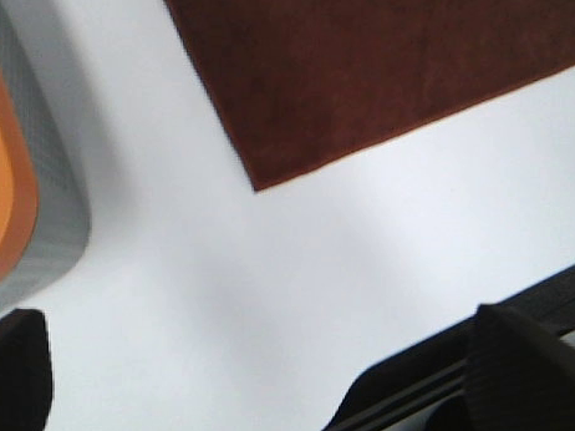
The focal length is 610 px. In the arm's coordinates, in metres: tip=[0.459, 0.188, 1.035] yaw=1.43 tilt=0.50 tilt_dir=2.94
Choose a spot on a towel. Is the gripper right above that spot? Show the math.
Towel: pixel (386, 30)
Going straight down, the gripper lands at: (233, 296)
Offset right in the picture ≈ 0.111 m
Offset up in the picture ≈ 0.196 m
Picture right, in the arm's axes = (cos(yaw), sin(yaw)) = (cos(1.43), sin(1.43)) = (0.140, 0.990)
Picture up, in the arm's axes = (-sin(yaw), cos(yaw)) = (-0.990, 0.140)
Move = offset right * picture right + offset up * picture up = 0.111 * (0.140, 0.990) + 0.196 * (-0.990, 0.140) = (-0.179, 0.137) m
Target = tip + move = (0.459, 0.188) + (-0.179, 0.137) = (0.280, 0.325) m
Distance to move = sqrt((-0.179)^2 + 0.137^2) = 0.225 m
Lined up (within 0.02 m)? 0.225 >= 0.02, so no
